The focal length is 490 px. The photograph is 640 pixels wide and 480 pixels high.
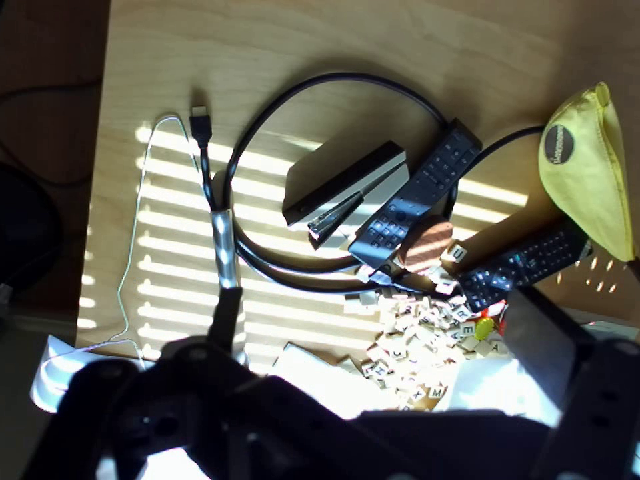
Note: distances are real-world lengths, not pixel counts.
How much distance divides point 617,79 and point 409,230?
10.76 inches

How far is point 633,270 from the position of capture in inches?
25.10

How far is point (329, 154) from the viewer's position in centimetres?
51.9

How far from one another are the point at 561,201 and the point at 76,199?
1.08 metres

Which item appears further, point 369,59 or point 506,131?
point 506,131

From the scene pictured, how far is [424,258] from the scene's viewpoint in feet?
1.83

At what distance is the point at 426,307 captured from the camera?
61.4cm

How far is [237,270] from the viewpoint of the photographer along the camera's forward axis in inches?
21.56

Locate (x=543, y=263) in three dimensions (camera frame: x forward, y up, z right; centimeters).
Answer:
(59.4, -2.7, 26.0)

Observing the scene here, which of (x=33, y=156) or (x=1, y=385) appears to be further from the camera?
(x=33, y=156)

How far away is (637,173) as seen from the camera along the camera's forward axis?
0.60 m

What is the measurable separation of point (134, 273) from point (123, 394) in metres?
0.46

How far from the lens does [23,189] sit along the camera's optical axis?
1139 mm

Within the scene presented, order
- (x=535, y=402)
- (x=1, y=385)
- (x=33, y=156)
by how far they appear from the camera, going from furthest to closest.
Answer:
(x=33, y=156) → (x=1, y=385) → (x=535, y=402)

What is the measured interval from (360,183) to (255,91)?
139 millimetres

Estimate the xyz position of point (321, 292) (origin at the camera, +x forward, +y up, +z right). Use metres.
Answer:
(0.576, -0.062, 0.001)

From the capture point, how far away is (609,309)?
2.243 ft

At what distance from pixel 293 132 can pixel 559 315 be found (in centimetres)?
39.9

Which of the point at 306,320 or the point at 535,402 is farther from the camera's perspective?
the point at 535,402

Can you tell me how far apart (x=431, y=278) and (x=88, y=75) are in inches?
36.73

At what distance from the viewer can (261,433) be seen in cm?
8.5

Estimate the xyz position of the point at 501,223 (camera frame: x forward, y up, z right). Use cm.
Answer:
(59.7, 1.9, 21.3)

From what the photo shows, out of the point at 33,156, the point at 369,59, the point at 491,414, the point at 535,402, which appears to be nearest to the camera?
the point at 491,414
